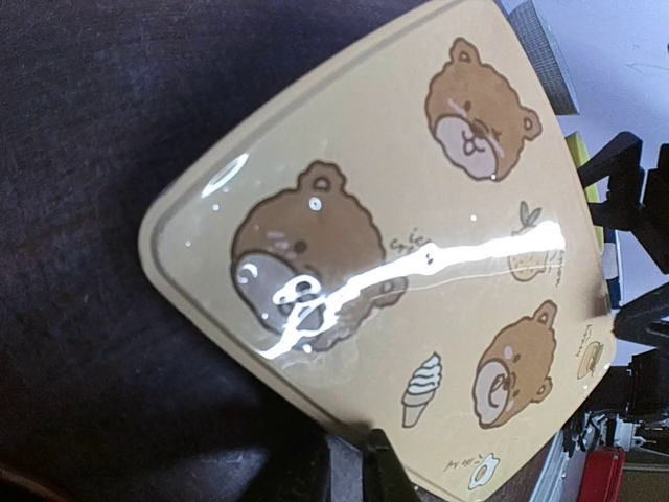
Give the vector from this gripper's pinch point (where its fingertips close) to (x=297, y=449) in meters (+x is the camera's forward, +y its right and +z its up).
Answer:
(0.000, -0.015, -0.002)

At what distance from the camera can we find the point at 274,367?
7.7 centimetres

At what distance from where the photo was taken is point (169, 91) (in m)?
0.077

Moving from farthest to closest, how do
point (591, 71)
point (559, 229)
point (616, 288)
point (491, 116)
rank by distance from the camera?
point (591, 71), point (616, 288), point (559, 229), point (491, 116)

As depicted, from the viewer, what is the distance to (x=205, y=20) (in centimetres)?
8.4

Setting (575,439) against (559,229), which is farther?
(575,439)

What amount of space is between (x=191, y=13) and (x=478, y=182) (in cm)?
9.8

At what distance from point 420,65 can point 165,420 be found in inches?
4.13

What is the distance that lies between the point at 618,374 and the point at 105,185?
0.514 metres

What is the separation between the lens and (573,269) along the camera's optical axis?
0.117 meters

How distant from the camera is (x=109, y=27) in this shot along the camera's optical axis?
64 mm

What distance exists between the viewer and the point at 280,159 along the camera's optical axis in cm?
6.9

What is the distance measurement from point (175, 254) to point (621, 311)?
6.08 inches

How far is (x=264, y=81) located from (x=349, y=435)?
10.9 cm

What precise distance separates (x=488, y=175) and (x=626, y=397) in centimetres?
43.4

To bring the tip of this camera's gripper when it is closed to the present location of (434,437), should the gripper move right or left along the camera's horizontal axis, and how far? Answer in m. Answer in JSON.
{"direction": "right", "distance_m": 0.030}

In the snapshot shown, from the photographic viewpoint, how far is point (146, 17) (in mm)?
71

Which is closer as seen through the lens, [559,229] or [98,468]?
[98,468]

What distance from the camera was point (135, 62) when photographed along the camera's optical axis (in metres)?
0.070

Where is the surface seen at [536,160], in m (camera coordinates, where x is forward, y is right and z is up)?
(0.097, 0.061, 0.032)

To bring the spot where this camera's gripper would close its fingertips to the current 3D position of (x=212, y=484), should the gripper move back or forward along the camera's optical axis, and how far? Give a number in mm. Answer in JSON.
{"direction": "back", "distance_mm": 19}

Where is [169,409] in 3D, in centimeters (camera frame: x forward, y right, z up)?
(7.1, -4.1, -3.5)

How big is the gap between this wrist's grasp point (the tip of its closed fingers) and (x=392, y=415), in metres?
0.016

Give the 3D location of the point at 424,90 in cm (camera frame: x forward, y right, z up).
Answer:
(7.8, 2.0, 4.2)

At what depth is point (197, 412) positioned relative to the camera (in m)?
0.075

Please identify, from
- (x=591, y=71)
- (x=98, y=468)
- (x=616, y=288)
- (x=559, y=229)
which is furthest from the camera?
(x=591, y=71)

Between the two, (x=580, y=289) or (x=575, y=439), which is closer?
(x=580, y=289)
